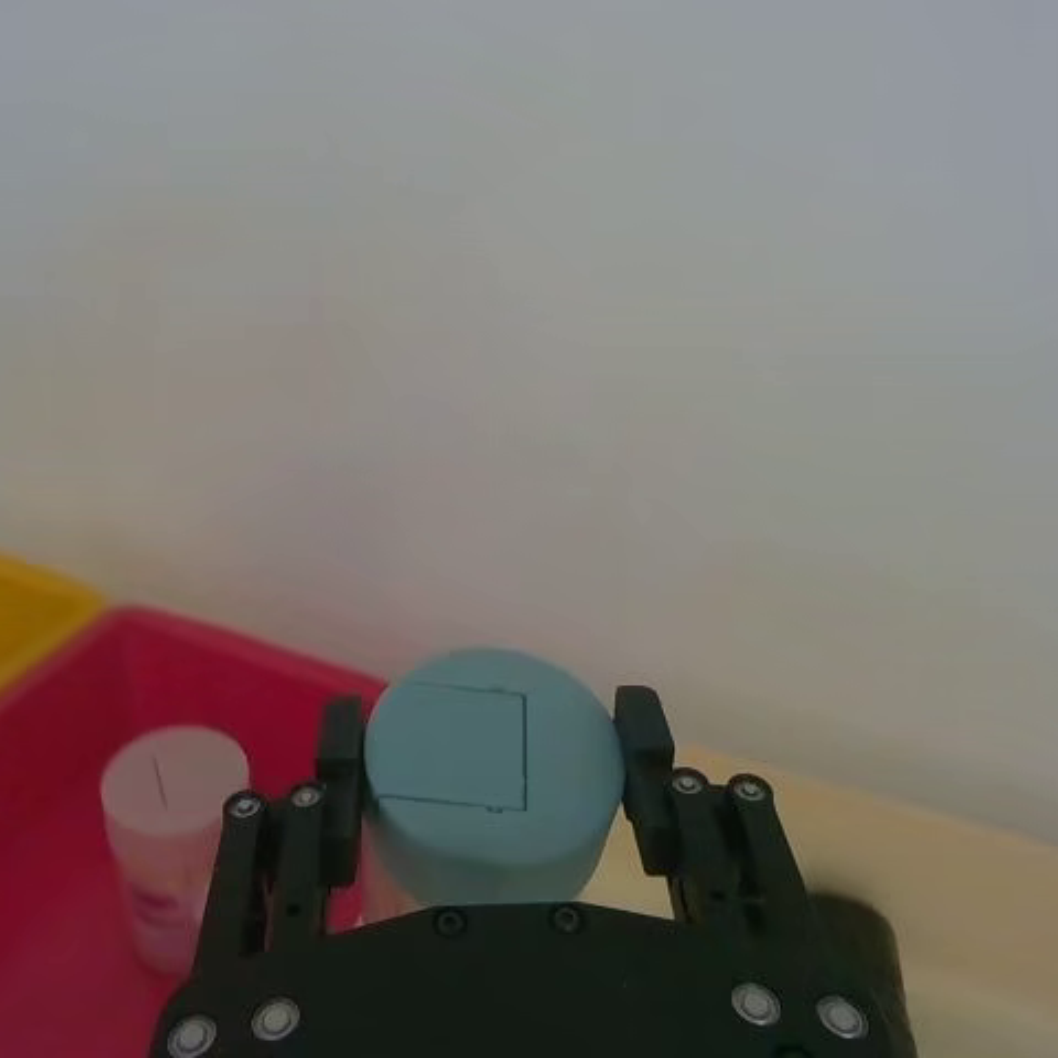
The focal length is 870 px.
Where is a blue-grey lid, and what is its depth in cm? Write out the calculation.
Pixel: (490, 748)
Edge pixels: (369, 775), (622, 775)
Apparent span = 622 - 369 = 253 px
True span ≈ 4.5 cm
Depth = focal length × true span / apparent span = 870 × 4.5 / 253 = 15.5 cm
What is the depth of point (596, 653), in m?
0.417
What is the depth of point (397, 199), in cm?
35.6
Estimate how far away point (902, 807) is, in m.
0.340
